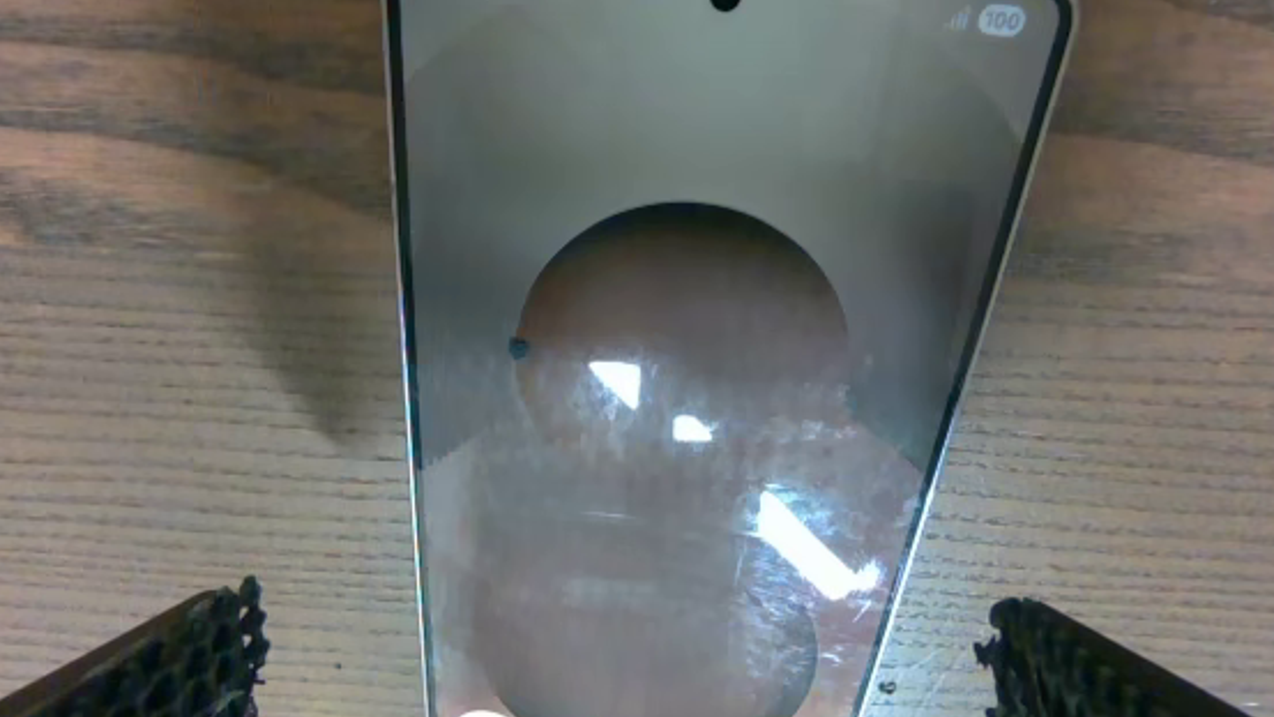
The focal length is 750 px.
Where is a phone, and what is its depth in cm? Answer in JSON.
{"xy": [719, 141], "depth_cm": 9.4}
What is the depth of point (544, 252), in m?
0.101
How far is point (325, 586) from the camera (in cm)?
13.3
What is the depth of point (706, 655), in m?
0.131
